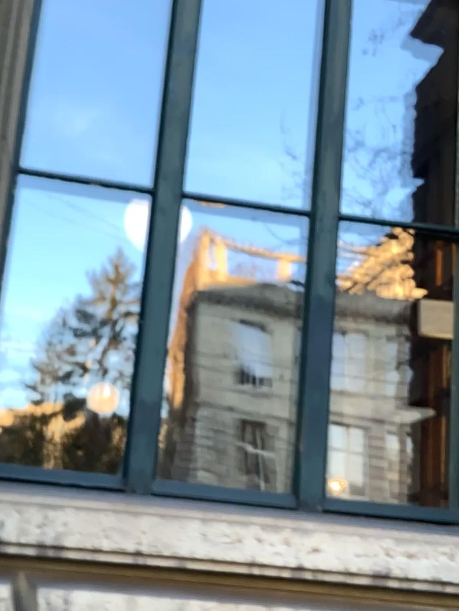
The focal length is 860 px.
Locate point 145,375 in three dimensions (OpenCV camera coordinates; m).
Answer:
(-0.26, 0.22, 2.65)

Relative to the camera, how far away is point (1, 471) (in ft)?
7.80

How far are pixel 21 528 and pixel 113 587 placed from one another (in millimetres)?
288

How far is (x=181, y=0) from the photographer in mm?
3041

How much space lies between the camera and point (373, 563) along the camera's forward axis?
2286mm

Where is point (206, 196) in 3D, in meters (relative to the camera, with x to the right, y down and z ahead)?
(-0.08, -0.37, 2.94)

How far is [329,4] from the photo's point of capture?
10.2 feet

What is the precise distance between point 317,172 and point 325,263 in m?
0.31

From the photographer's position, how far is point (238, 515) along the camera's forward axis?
2.30 meters

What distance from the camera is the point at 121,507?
225 centimetres

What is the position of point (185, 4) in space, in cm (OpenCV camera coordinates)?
(-15, -104, 304)

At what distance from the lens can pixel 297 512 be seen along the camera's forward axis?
2378 millimetres

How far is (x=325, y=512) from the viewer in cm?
240

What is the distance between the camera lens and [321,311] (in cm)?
282
